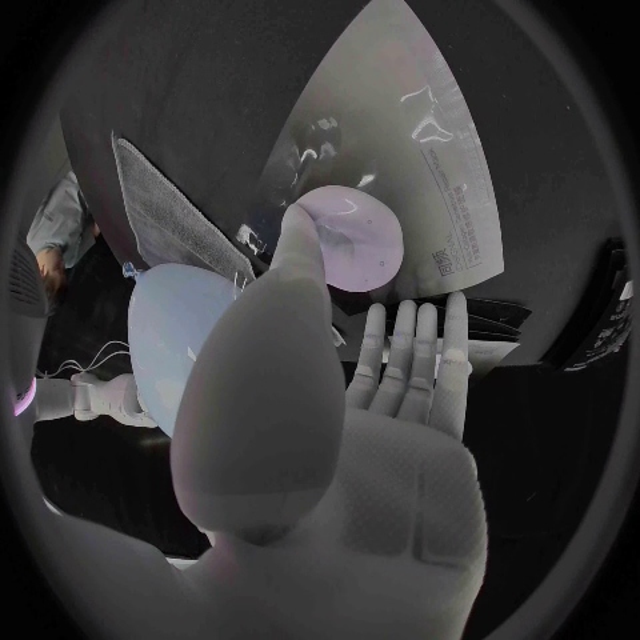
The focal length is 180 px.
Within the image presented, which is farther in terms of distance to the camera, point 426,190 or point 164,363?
point 164,363

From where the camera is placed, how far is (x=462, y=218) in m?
0.073

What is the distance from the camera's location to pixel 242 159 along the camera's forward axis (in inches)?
3.46

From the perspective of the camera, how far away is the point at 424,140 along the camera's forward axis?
0.181 feet

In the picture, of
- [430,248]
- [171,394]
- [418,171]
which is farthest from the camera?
[171,394]

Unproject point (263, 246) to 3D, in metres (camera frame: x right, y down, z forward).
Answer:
(-0.050, -0.052, 0.148)

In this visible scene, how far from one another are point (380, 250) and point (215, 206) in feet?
0.437

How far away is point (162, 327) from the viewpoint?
5.04 inches

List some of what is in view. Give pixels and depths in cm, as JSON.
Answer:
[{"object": "packet", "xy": [427, 148], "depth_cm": 5.7}]

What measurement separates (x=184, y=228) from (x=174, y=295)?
55 millimetres

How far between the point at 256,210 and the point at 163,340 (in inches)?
4.93

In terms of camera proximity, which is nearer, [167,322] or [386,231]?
[386,231]

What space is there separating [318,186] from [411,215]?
0.176 feet

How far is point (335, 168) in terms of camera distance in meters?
0.081

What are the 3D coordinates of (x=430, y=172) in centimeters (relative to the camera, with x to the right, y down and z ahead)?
(5.1, -5.5, 6.5)

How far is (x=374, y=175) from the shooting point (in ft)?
0.253

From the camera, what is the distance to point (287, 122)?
6.6cm

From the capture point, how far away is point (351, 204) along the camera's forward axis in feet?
0.304
